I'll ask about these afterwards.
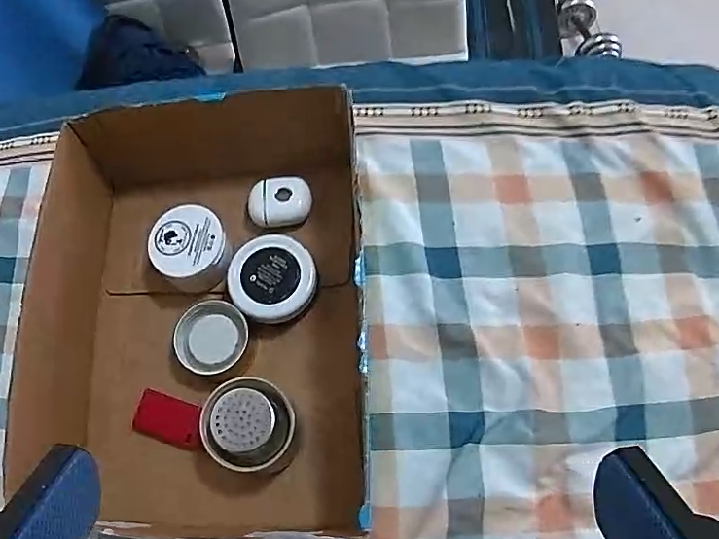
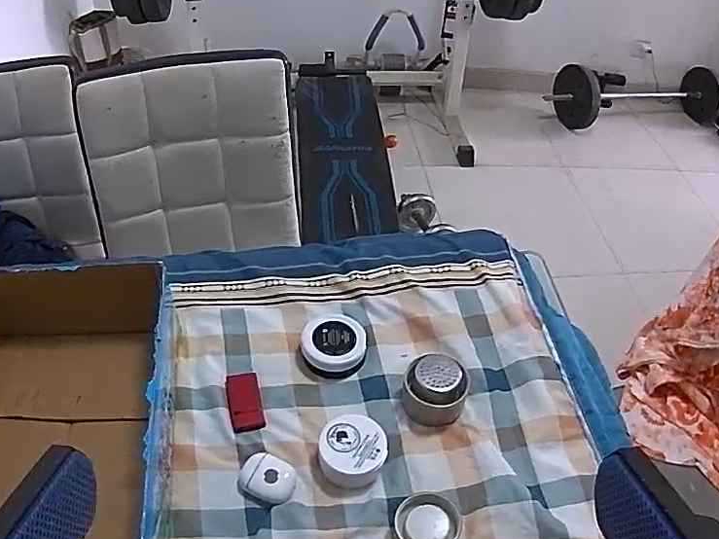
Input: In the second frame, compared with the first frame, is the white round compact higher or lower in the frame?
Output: lower
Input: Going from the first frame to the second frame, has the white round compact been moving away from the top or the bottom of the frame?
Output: the top
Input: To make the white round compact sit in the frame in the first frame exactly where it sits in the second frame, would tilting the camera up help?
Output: yes
